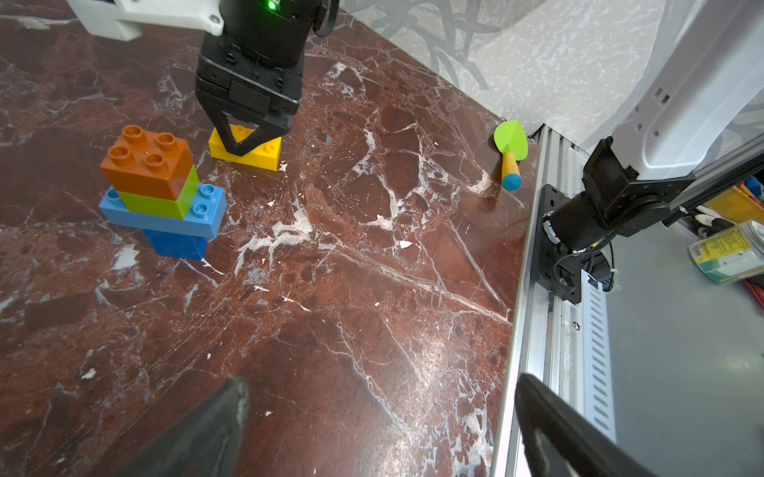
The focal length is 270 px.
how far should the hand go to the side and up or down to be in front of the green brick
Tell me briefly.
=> Shift it 150 millimeters to the left and 29 millimeters up.
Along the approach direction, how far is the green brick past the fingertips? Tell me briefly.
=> About 96 millimeters, forward only.
